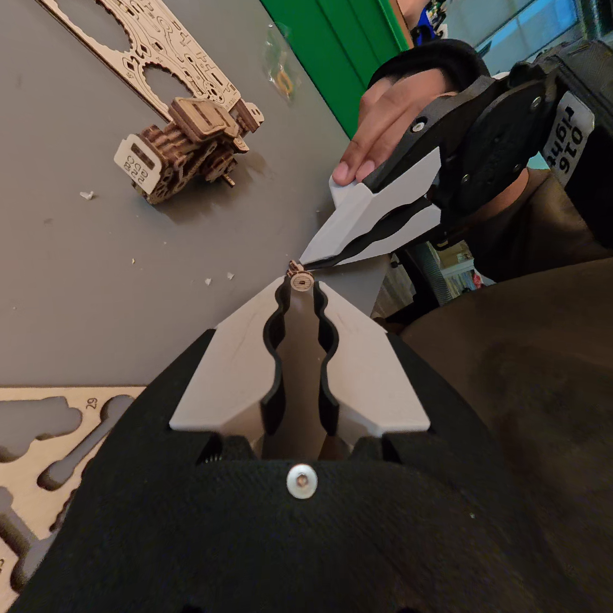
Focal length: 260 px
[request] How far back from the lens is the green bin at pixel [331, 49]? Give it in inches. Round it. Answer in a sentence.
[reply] The camera is separated from the green bin at pixel [331, 49] by 12 inches.
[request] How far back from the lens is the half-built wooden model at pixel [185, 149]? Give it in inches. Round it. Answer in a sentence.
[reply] The camera is separated from the half-built wooden model at pixel [185, 149] by 4 inches.
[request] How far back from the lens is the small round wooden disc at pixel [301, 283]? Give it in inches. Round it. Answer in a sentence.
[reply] The camera is separated from the small round wooden disc at pixel [301, 283] by 6 inches.
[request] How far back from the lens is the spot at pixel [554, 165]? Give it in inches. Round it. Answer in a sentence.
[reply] The camera is separated from the spot at pixel [554, 165] by 6 inches.
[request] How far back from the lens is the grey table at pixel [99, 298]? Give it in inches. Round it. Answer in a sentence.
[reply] The camera is separated from the grey table at pixel [99, 298] by 4 inches.
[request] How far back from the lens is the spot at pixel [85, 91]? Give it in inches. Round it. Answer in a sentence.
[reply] The camera is separated from the spot at pixel [85, 91] by 5 inches.
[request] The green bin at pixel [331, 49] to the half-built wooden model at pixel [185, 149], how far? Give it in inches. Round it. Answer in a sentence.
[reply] The green bin at pixel [331, 49] and the half-built wooden model at pixel [185, 149] sit about 13 inches from each other.
